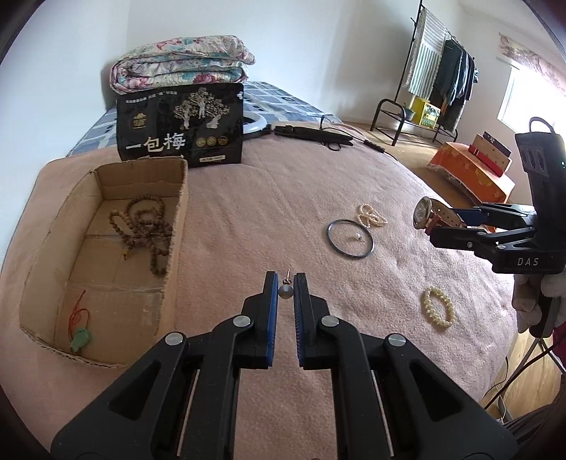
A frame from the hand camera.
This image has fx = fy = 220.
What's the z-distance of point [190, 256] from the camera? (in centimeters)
Estimated at 23.2 centimeters.
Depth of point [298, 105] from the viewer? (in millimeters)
Point [298, 105] sits about 908 millimeters away.
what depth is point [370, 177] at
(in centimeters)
It's 44.1 centimeters away.
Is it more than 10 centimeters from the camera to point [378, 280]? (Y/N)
Y
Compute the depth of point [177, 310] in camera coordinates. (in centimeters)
Around 18.3 centimeters.
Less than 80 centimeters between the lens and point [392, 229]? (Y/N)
Y
